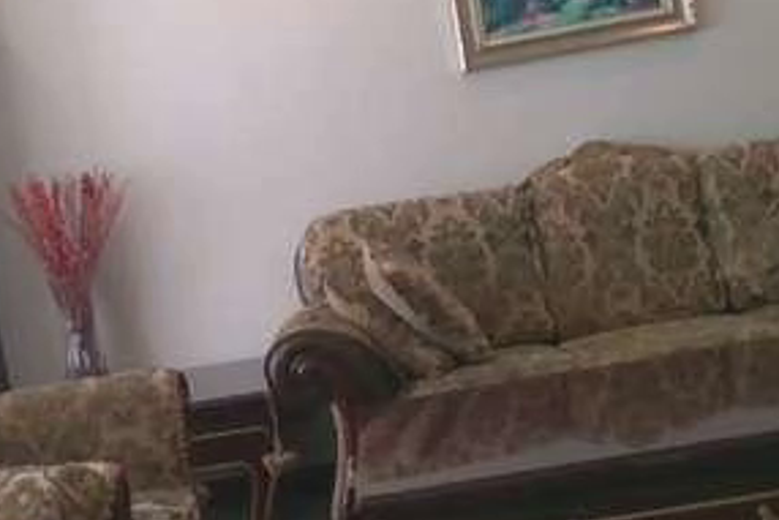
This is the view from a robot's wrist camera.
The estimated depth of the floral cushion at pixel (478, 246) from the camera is 3.369 m.
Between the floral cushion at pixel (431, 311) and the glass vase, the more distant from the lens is the glass vase.
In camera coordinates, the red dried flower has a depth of 3.683 m.
